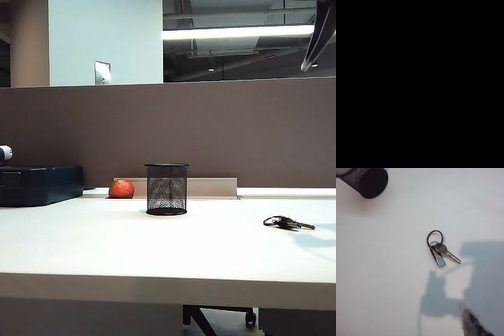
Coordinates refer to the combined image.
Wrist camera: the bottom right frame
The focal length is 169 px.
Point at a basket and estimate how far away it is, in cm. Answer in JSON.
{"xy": [359, 174], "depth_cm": 33.4}
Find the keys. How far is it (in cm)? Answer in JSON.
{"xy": [439, 248], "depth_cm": 30.8}
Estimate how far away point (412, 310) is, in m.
0.308
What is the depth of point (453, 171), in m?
0.338
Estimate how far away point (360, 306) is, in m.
0.353
